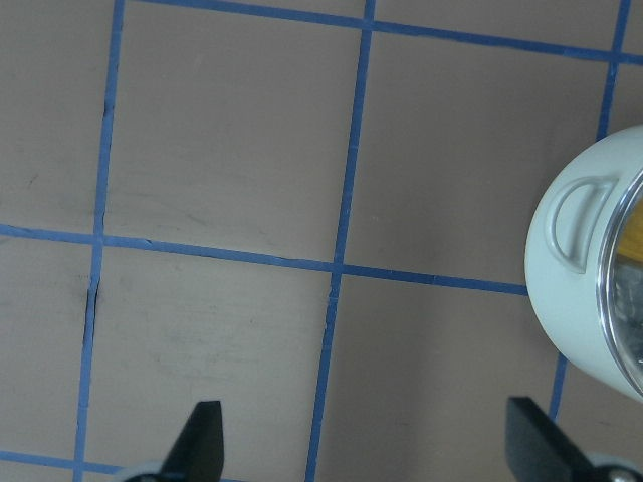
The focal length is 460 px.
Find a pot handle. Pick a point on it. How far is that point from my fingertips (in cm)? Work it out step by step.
Where the fingertips would meet: pixel (360, 409), depth: about 16.0 cm
Pot handle: pixel (601, 185), depth: about 35.4 cm
Ahead = object depth - fingertip depth = 35.4 - 16.0 = 19.4 cm
Right of the fingertips: about 19.8 cm
Down from the fingertips: about -10.0 cm
Distance = sqrt(ahead^2 + right^2 + down^2) = sqrt(19.4^2 + 19.8^2 + (-10.0)^2) = 29.5 cm
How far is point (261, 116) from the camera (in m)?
0.455
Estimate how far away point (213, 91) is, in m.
0.453
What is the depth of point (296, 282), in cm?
46.8
